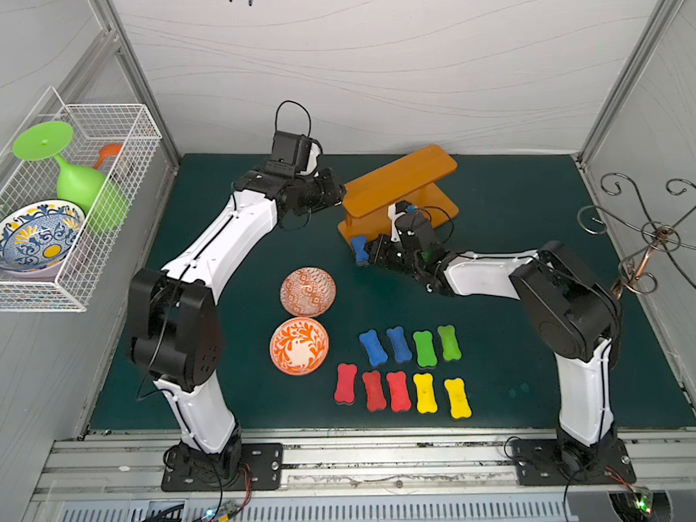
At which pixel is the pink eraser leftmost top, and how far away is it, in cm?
(345, 392), 82.2 cm
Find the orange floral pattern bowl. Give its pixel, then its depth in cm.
(299, 346), 88.6 cm
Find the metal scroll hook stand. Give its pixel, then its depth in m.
(637, 273), 0.723 m
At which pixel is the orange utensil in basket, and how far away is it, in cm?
(107, 151), 78.7 cm
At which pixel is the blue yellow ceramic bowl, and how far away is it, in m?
(37, 237), 0.640 m
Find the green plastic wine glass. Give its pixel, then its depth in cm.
(88, 193), 64.2 cm
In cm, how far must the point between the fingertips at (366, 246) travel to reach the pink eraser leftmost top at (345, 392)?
30.8
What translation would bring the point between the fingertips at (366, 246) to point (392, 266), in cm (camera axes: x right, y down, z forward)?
5.2, 2.7, -10.7
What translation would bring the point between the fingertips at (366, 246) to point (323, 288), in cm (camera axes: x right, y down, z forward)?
-9.7, 9.0, -2.8
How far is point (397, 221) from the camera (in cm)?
81.9
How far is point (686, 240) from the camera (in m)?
0.676
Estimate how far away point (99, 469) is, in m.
0.771
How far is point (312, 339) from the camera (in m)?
0.883
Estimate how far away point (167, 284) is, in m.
0.506
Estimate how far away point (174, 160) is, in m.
1.238
